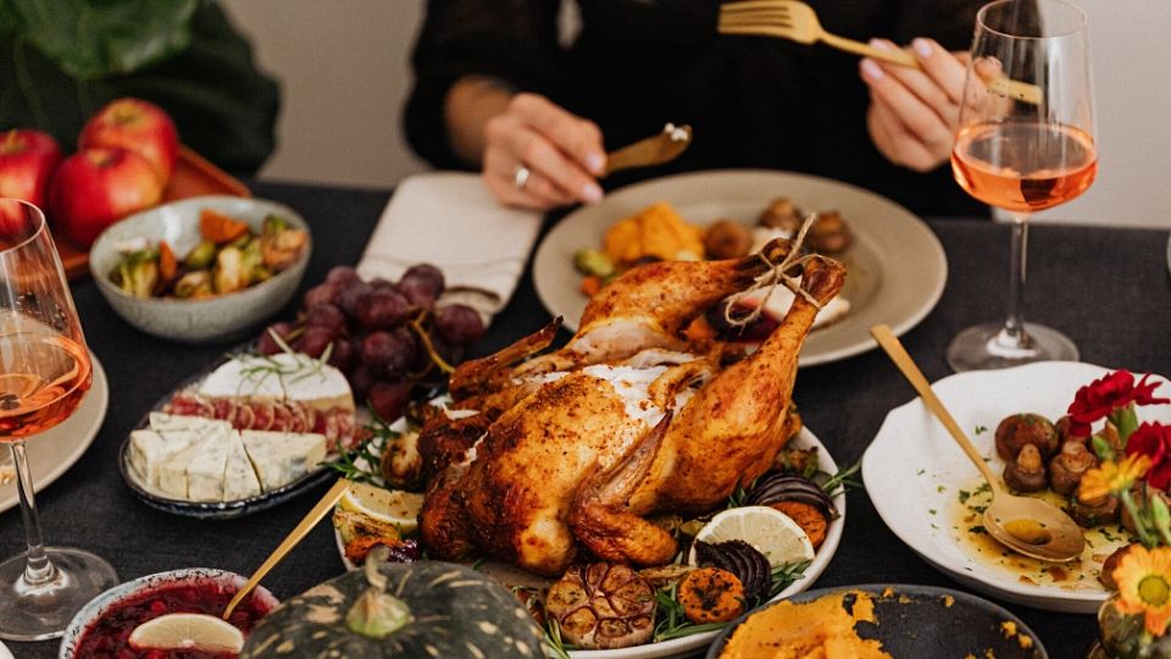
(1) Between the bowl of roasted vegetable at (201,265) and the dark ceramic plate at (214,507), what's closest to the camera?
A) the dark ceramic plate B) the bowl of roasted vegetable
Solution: A
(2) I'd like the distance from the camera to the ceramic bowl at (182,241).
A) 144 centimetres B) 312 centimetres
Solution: A
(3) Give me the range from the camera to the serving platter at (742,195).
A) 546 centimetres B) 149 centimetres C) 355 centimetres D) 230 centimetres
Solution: B
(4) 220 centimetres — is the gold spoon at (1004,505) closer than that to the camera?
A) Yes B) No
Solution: A
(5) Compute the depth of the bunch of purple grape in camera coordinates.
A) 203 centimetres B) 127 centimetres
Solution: B
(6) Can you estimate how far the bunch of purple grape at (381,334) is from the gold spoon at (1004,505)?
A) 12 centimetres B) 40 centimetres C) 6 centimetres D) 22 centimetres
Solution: B
